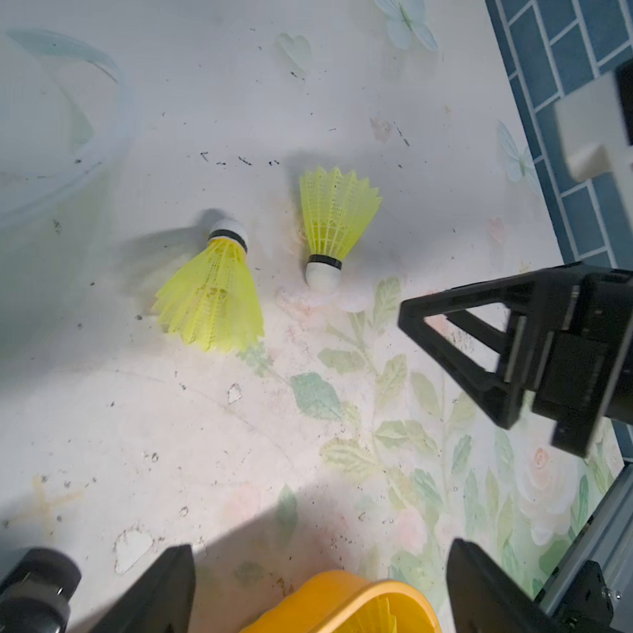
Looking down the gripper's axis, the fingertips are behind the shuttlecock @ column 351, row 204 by 23.0 centimetres.
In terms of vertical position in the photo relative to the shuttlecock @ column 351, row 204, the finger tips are further down.
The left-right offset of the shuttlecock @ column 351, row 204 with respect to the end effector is 2.3 centimetres to the right.
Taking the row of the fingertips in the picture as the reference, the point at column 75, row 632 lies below it.
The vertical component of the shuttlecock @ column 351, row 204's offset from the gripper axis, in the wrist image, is 5.1 centimetres up.
